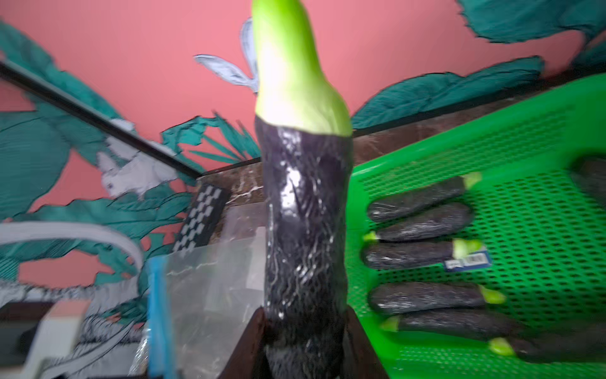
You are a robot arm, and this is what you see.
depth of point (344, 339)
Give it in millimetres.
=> 70 millimeters
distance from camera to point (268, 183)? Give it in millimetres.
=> 69 millimeters
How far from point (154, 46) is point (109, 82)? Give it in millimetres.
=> 209 millimeters
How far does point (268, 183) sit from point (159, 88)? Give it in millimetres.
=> 599 millimeters
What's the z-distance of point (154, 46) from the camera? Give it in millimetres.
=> 419 millimeters
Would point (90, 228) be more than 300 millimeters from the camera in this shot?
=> yes
